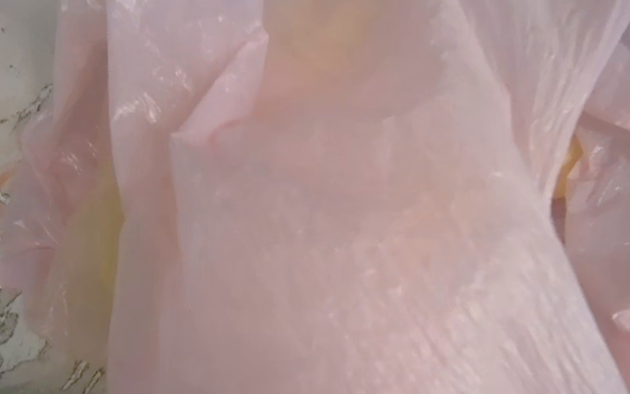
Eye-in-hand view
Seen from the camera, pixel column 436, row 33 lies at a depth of 11.4 centimeters.
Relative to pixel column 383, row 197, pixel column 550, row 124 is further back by 3.1 centimeters.
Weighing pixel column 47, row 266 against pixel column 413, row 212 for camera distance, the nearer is pixel column 413, row 212.
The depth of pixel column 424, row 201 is 9.6 centimeters.
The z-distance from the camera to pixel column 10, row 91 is 19.2 centimeters.
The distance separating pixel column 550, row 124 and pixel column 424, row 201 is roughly 5.1 centimeters.
